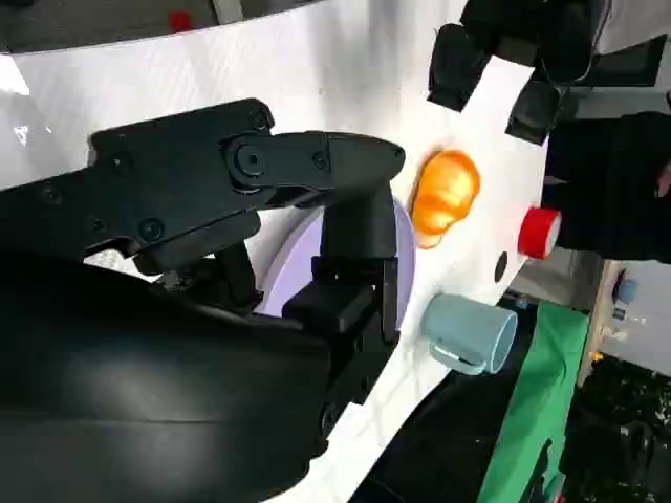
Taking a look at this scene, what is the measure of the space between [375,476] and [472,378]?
0.33 meters

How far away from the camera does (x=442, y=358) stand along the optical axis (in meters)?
0.49

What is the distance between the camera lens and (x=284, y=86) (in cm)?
25.5

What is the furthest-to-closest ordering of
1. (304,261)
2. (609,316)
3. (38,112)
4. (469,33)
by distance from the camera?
(609,316), (304,261), (469,33), (38,112)

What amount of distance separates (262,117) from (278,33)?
0.19 metres

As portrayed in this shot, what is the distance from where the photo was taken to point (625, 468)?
72.43 inches

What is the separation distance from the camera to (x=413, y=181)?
1.325 feet

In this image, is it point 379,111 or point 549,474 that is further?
point 549,474

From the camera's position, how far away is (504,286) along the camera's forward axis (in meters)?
0.75

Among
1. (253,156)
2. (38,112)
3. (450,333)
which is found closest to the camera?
(253,156)

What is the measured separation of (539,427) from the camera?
936 mm

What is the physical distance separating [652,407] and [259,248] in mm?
4497

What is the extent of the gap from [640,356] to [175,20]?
263.7 centimetres

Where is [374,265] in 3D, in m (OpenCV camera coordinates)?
(0.011, 0.003, 0.117)

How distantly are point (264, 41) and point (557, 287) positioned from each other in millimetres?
1817

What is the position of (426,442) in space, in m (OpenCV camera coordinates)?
(0.190, 0.394, 0.858)

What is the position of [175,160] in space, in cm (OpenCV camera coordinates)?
(-2.8, -1.7, 7.2)

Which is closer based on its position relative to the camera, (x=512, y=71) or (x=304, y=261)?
(x=304, y=261)

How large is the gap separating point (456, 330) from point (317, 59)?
1.138 ft

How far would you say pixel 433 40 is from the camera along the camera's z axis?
0.36 metres

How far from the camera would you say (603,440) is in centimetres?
191.1

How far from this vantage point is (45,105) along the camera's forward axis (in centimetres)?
16.6
